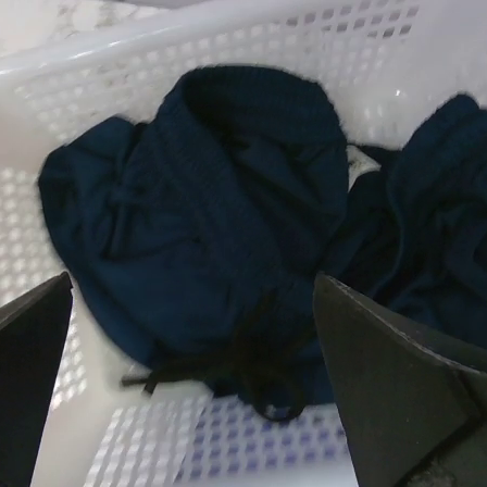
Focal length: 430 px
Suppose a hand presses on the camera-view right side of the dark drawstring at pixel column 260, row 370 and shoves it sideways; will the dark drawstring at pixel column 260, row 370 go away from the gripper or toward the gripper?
Toward the gripper.
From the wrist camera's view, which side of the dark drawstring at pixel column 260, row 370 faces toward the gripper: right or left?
Left.
